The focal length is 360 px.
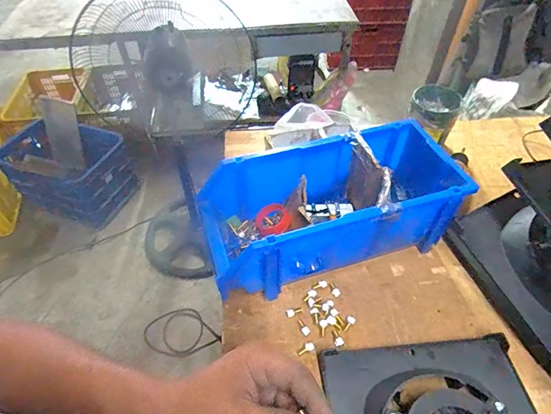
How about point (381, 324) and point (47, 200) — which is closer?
point (381, 324)

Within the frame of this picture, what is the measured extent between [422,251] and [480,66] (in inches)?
38.15

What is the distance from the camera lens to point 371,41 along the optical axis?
2487mm

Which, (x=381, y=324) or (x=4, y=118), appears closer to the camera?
(x=381, y=324)

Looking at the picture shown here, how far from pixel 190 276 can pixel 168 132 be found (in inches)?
33.19

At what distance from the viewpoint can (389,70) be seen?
2570mm

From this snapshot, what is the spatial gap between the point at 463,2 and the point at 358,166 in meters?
1.470

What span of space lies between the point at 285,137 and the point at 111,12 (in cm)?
55.9

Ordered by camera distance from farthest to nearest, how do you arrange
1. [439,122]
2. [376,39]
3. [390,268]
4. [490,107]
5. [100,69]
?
[376,39] > [100,69] > [490,107] > [439,122] > [390,268]

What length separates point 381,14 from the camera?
2.405m

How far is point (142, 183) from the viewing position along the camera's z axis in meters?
1.867

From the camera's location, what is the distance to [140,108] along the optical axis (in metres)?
1.925

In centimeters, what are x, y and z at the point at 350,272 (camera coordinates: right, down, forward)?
(14.3, 12.5, 68.4)

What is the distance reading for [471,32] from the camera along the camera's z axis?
1.308 metres

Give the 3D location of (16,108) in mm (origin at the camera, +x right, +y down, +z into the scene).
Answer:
(-1265, -481, 1749)

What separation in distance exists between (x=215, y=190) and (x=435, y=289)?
17.70 inches

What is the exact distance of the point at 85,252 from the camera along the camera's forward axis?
1660 mm

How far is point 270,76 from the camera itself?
2.099 meters

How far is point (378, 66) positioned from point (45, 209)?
228.6 cm

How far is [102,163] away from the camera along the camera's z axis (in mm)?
1707

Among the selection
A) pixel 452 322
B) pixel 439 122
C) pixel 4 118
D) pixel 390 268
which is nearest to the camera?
pixel 452 322

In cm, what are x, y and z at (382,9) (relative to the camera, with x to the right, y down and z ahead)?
(71.5, -131.7, 239.4)

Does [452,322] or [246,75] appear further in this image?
[246,75]
